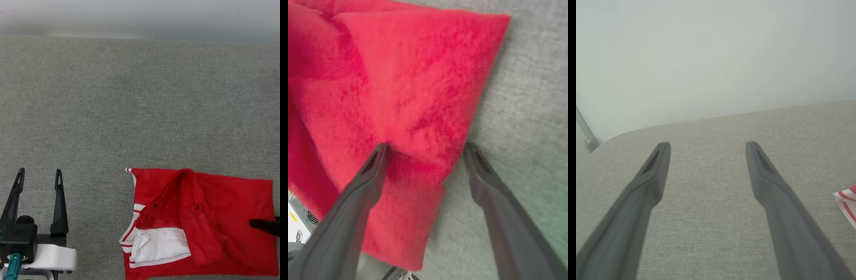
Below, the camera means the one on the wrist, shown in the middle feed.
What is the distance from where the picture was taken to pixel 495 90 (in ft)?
0.294

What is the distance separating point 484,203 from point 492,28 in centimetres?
7.4

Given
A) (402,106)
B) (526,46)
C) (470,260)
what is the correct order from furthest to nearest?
1. (470,260)
2. (402,106)
3. (526,46)

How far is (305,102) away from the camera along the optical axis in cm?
14.2

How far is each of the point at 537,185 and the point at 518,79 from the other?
49 millimetres

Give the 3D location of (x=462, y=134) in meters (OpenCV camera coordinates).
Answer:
(0.017, -0.003, 0.096)

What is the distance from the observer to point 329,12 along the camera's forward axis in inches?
4.78

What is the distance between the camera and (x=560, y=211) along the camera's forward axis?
8.7 centimetres

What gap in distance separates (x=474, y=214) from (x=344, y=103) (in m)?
0.108

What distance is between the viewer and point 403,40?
3.76 inches

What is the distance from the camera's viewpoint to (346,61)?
120 millimetres

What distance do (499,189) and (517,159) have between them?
2.3 cm

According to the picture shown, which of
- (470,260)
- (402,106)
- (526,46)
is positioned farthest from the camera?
(470,260)

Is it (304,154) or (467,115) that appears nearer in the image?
(467,115)

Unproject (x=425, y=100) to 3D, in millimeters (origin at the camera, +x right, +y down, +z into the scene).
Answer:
(-1, -20, 96)

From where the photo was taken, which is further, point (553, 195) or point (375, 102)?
point (375, 102)

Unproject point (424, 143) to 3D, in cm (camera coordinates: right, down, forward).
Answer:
(-0.2, 0.2, 10.0)

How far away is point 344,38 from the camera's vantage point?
11.6cm

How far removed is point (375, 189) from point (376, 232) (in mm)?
64

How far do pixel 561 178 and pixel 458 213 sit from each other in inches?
2.34

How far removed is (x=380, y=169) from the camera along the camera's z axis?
0.089 m

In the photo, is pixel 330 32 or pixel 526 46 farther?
pixel 330 32

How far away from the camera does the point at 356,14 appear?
0.355ft
